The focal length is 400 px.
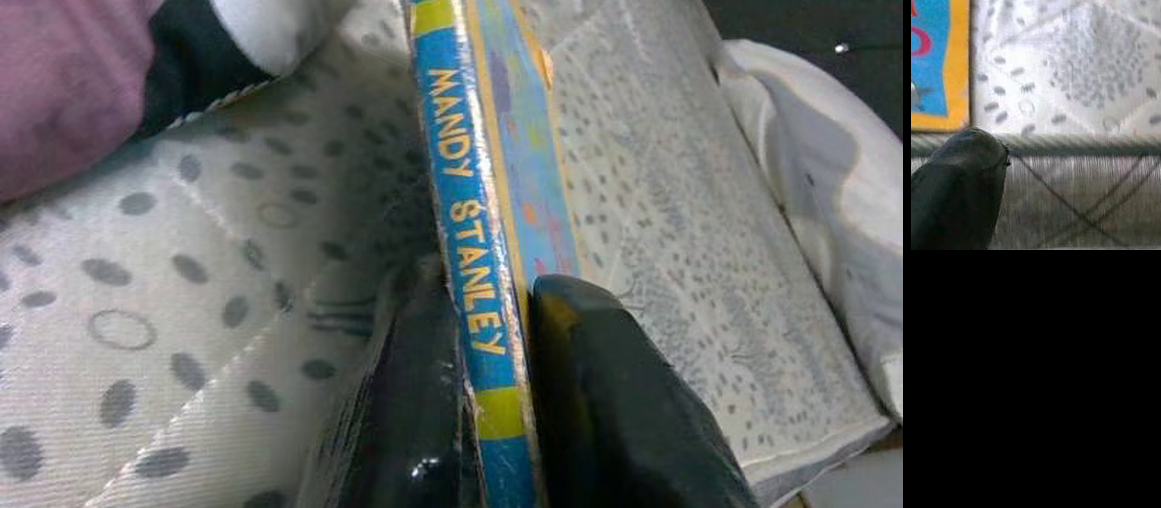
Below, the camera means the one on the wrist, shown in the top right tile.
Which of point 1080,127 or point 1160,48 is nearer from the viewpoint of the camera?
point 1080,127

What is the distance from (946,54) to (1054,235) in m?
0.124

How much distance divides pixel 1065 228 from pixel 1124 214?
33 millimetres

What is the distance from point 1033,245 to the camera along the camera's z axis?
0.226 meters

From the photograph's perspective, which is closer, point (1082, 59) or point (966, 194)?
point (966, 194)

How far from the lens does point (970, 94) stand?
0.784 feet

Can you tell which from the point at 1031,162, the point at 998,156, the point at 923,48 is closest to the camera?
the point at 998,156

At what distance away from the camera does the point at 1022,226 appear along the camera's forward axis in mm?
218

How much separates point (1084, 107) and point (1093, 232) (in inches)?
2.74

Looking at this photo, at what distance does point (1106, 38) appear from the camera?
0.268m

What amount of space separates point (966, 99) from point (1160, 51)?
4.96 inches

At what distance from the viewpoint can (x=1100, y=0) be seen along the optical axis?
29.9 cm

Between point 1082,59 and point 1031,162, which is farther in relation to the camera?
point 1082,59

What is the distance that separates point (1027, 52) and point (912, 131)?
0.086m

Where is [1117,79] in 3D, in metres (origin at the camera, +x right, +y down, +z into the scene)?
(0.049, -0.028, 0.240)

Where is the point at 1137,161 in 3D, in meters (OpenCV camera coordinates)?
(0.053, 0.019, 0.204)

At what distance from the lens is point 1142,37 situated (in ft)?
0.875

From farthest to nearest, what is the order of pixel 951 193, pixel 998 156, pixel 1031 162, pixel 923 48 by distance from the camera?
pixel 923 48, pixel 1031 162, pixel 998 156, pixel 951 193

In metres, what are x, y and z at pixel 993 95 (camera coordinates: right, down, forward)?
(-0.023, -0.016, 0.236)

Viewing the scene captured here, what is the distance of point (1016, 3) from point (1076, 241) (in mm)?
174

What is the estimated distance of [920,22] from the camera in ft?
0.858

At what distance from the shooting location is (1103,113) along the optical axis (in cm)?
22.3

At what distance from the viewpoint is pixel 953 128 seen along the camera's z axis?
0.219 meters
